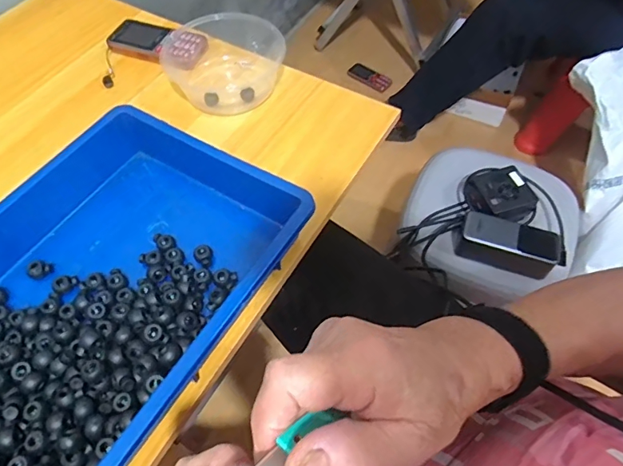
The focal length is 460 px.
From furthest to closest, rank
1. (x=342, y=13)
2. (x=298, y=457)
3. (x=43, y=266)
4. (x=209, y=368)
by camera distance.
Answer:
(x=342, y=13) → (x=43, y=266) → (x=209, y=368) → (x=298, y=457)

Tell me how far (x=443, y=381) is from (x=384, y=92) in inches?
48.88

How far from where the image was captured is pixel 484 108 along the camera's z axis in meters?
1.234

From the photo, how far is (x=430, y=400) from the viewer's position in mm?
221

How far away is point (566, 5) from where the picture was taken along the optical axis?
82.5 cm

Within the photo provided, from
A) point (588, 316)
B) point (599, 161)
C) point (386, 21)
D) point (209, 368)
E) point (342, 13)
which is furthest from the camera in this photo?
point (386, 21)

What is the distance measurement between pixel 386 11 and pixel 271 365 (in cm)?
149.4

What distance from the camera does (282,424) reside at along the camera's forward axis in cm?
21.1

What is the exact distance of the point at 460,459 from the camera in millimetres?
329

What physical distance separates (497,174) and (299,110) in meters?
0.343

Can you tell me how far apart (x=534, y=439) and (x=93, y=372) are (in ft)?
1.052

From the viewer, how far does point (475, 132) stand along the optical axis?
4.166 ft

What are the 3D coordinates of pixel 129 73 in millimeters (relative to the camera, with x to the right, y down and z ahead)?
(-239, -210, 604)

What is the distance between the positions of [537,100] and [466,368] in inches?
49.54

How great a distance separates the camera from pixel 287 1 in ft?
4.646

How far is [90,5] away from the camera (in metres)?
0.702

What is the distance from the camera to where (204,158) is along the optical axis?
461 millimetres

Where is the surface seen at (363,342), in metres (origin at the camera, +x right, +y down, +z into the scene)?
(0.025, 0.052, 0.218)

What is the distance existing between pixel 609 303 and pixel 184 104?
1.659 feet

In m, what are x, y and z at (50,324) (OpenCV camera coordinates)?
(-0.229, 0.080, 0.403)

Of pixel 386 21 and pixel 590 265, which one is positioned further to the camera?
pixel 386 21

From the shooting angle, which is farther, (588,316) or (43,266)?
(43,266)

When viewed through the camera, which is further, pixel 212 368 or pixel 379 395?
pixel 212 368
